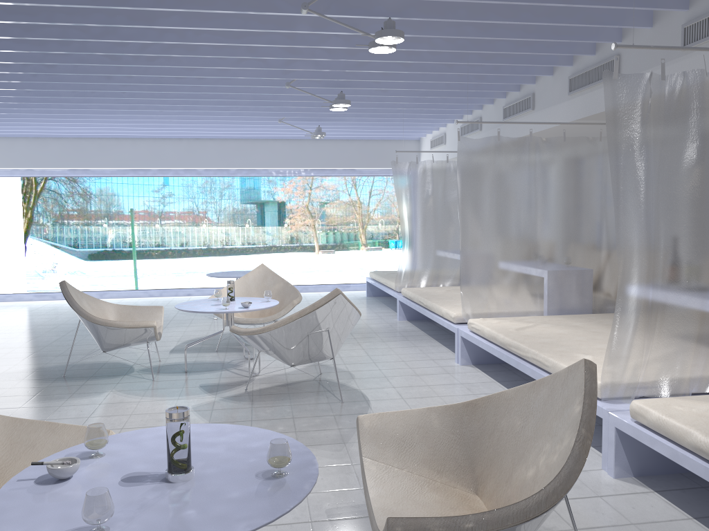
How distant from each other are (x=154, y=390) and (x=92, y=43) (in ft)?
8.49

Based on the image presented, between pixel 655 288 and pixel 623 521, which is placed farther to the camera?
pixel 655 288

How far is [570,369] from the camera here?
79.3 inches

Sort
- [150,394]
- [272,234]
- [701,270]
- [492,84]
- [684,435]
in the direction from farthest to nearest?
1. [272,234]
2. [492,84]
3. [150,394]
4. [701,270]
5. [684,435]

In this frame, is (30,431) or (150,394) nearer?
(30,431)

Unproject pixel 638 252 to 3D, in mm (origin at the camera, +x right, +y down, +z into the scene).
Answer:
(1302, -59, 2813)

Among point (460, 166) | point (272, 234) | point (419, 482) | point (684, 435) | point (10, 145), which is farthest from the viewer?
point (272, 234)

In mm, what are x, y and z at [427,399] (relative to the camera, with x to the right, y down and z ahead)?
(488, 895, 4102)

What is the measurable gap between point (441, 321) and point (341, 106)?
7.14 feet

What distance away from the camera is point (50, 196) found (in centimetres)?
1083

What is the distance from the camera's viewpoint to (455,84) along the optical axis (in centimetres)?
604

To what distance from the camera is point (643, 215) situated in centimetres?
278

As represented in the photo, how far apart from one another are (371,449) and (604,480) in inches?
50.1

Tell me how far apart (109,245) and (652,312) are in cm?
1005

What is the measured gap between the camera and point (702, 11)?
11.9 feet

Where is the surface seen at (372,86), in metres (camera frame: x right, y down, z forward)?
(0.18, -1.73, 5.92)

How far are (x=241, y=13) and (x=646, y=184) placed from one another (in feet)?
8.91

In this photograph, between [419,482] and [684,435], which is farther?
[684,435]

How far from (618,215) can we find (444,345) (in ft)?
10.2

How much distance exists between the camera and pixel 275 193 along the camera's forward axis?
37.5 feet

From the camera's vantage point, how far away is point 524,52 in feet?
15.4

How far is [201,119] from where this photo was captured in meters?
7.71

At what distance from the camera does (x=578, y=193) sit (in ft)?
16.8
